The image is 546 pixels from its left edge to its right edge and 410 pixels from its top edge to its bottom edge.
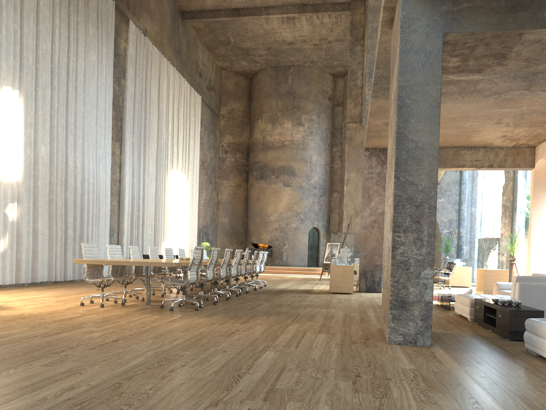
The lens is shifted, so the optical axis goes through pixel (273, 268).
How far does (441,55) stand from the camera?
4863 mm

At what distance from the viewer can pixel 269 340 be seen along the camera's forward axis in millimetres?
5027

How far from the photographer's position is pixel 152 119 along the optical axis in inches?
696

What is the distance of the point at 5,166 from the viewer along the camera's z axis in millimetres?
10316

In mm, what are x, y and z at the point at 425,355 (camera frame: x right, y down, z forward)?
(1453, 830, 4458)

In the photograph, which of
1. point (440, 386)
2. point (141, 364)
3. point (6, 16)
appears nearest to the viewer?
point (440, 386)

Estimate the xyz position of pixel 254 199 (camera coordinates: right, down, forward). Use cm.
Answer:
(-108, -401, 2745)

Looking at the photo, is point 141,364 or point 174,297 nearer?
point 141,364

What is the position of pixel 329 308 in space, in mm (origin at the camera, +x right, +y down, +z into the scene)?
(997, 715, 8301)

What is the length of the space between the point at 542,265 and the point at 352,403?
36.3ft

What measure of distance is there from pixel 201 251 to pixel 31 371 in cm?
444

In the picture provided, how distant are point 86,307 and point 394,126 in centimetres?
537

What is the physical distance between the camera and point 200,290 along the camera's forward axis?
11.5 meters

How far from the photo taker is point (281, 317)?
6.89 meters

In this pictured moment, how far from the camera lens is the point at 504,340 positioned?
5.45 metres

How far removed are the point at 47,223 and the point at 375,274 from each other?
8.58 metres

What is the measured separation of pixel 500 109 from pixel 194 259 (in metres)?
6.56

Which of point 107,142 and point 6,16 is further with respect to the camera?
point 107,142

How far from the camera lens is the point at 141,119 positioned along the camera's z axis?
16.8 m

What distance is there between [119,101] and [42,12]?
4.25 m

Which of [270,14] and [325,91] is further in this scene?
[325,91]

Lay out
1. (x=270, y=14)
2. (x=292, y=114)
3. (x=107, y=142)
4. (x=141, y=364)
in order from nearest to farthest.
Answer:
(x=141, y=364) < (x=107, y=142) < (x=270, y=14) < (x=292, y=114)

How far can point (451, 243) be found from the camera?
18356 millimetres
